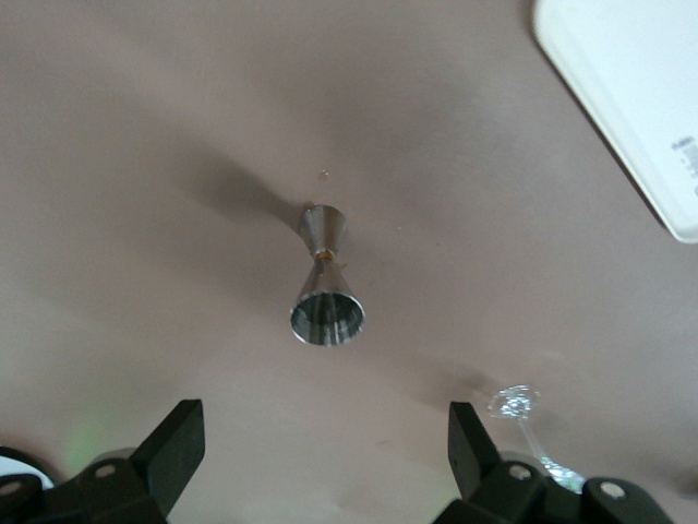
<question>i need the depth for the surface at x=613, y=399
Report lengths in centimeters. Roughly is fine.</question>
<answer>59 cm</answer>
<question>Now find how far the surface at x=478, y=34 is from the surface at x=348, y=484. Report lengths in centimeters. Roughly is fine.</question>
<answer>61 cm</answer>
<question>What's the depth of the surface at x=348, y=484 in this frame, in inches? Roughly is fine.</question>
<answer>25 in</answer>
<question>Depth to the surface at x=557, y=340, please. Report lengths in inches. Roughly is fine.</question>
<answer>19 in</answer>
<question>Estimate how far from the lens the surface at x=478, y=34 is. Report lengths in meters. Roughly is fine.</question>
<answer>0.28 m</answer>
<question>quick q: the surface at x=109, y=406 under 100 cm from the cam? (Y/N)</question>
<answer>Y</answer>
